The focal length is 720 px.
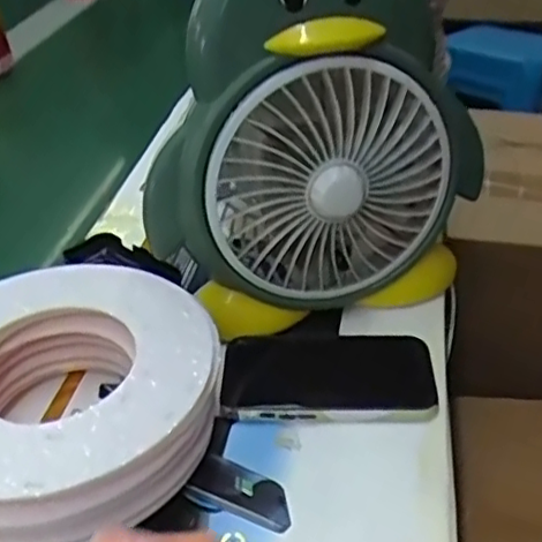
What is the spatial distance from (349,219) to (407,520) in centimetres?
21.0

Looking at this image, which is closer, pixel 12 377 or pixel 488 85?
pixel 12 377

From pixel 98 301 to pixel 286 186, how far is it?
151mm

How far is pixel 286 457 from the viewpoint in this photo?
1.552 ft

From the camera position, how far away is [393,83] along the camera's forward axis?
0.501 meters

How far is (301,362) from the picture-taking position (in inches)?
22.25

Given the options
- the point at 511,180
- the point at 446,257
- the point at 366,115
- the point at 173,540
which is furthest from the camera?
the point at 511,180

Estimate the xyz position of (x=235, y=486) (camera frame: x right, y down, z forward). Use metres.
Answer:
(-0.022, 0.136, 0.458)

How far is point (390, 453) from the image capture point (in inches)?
18.46

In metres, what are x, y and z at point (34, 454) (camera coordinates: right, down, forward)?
(-0.126, 0.098, 0.390)

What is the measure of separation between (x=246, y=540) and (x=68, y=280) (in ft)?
0.697

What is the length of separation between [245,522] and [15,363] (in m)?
0.200

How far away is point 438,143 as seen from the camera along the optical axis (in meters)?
0.531

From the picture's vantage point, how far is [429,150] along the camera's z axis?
20.78 inches

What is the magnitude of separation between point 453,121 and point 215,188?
191 mm

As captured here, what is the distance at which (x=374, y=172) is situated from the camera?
1.682 feet

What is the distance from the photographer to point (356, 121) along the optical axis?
50.3 cm

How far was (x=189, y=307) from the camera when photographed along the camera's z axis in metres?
0.486

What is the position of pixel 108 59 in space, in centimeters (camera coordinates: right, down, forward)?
(-32.8, -42.9, 145.3)

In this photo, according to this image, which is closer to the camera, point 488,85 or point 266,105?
point 266,105

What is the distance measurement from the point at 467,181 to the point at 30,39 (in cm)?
119.5

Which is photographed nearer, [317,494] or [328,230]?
[317,494]

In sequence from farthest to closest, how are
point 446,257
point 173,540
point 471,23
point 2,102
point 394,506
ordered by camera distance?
point 471,23 > point 2,102 > point 446,257 > point 394,506 > point 173,540
